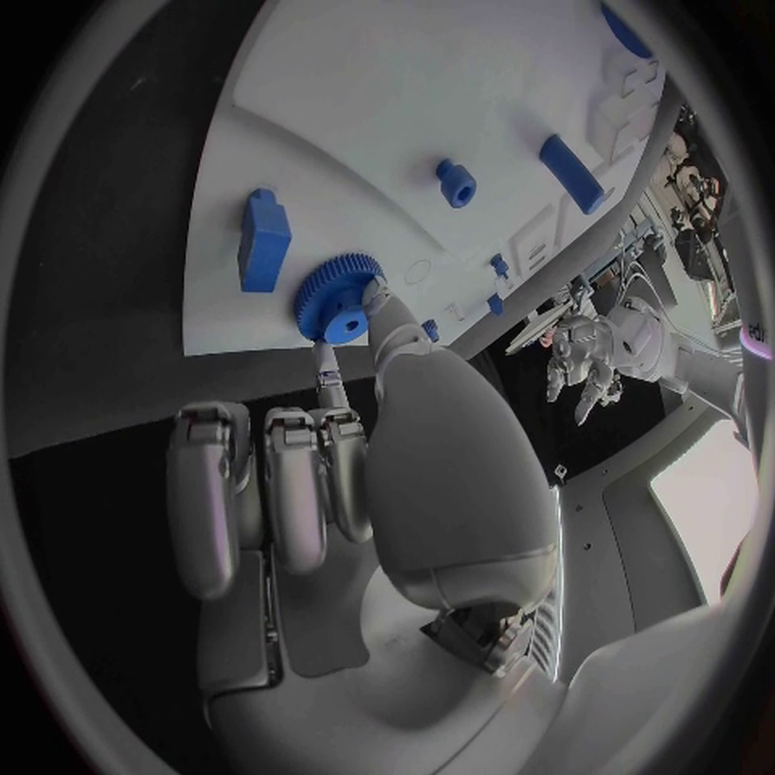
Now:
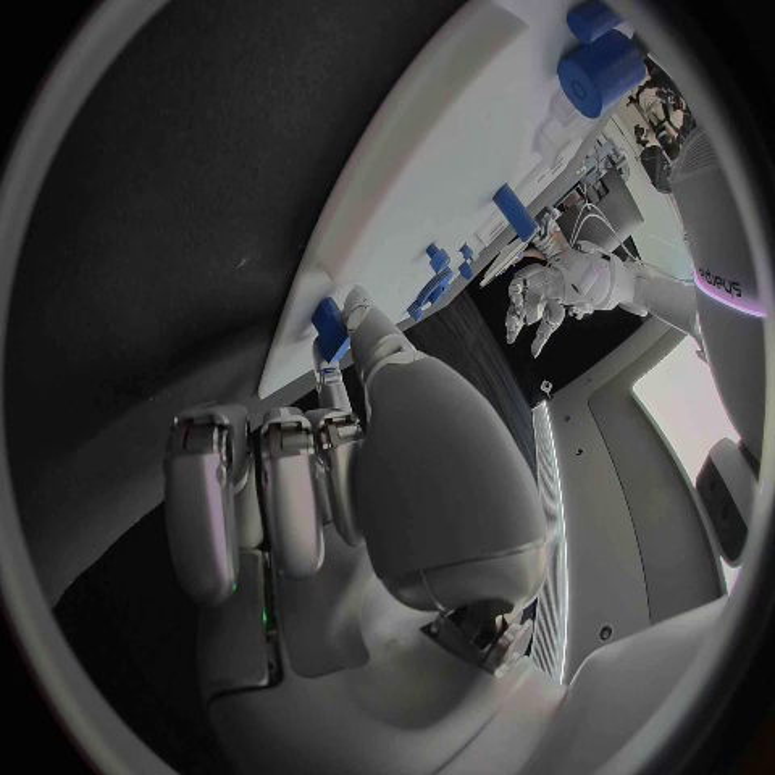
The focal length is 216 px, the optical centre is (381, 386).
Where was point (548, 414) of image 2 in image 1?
[559, 501]
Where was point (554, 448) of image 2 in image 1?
[561, 538]
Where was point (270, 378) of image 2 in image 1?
[197, 330]
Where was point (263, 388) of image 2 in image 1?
[191, 344]
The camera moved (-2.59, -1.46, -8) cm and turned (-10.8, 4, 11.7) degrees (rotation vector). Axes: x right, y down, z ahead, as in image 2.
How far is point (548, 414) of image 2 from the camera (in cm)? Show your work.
Same point in image 1: (559, 501)
Lens distortion: too large to triangulate
Depth ≈ 231.9 cm
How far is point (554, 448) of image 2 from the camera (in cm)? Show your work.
Same point in image 1: (561, 538)
Lens distortion: too large to triangulate
Depth ≈ 187.4 cm
